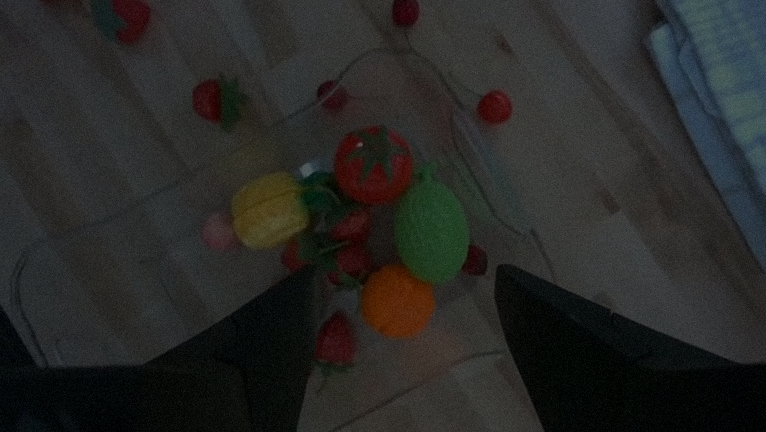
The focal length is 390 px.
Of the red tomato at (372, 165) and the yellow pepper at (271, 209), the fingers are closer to the red tomato.
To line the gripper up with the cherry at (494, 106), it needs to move 2.8 inches to the right.
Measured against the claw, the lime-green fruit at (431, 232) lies right.
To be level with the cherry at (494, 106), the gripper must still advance 7.7 inches.
